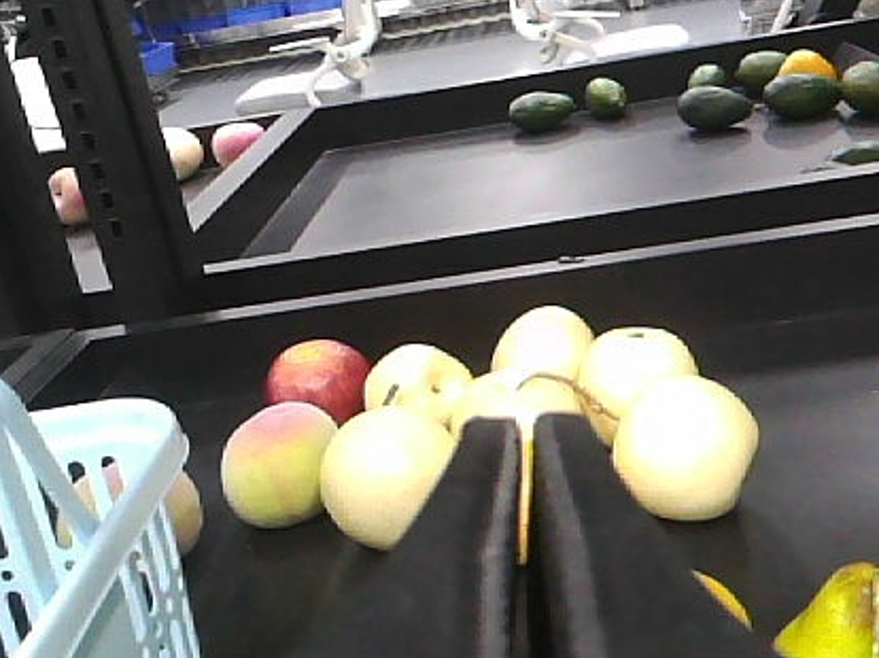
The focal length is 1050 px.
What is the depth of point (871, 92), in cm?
130.2
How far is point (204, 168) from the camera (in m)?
1.673
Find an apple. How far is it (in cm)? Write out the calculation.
Location: (274, 448)
Opposite edges: (263, 528), (286, 403)
Size in the image = √((286 − 263)² + (528 − 403)²) = 127 px
Physical size ≈ 7.9 cm
Distance from the camera = focal length × physical size ÷ size in the image = 1050 × 7.9 ÷ 127 = 65.3 cm
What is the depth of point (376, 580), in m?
0.082
